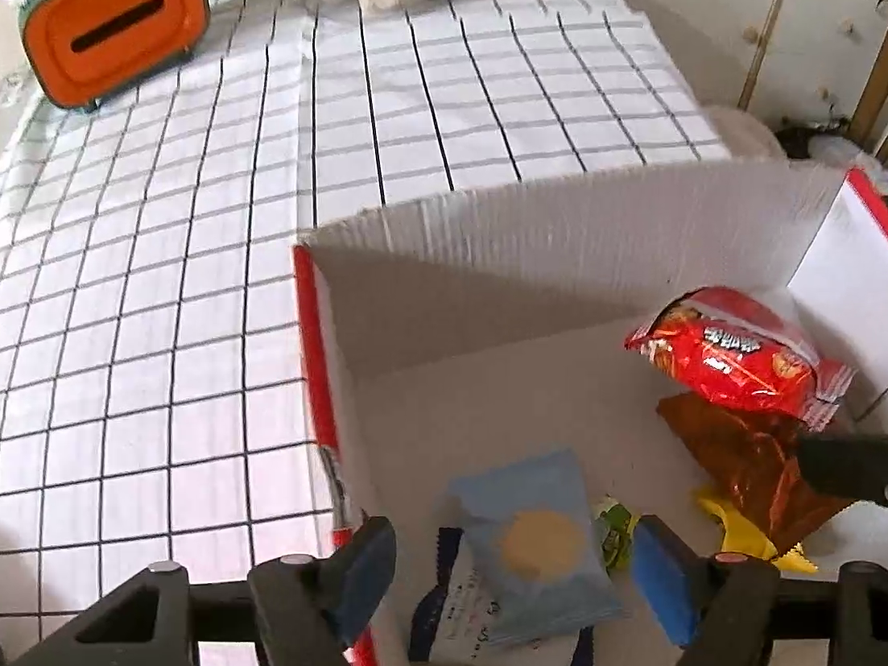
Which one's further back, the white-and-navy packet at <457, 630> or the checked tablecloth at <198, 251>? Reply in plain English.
Between the checked tablecloth at <198, 251> and the white-and-navy packet at <457, 630>, the one that lies farther from the camera is the checked tablecloth.

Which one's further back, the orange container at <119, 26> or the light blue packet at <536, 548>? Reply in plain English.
Between the light blue packet at <536, 548> and the orange container at <119, 26>, the one that lies farther from the camera is the orange container.

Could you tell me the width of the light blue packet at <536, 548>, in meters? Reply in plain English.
The light blue packet at <536, 548> is roughly 0.052 meters across.

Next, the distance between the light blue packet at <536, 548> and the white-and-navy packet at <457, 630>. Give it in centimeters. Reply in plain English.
distance from the light blue packet at <536, 548> to the white-and-navy packet at <457, 630> is roughly 5.0 centimeters

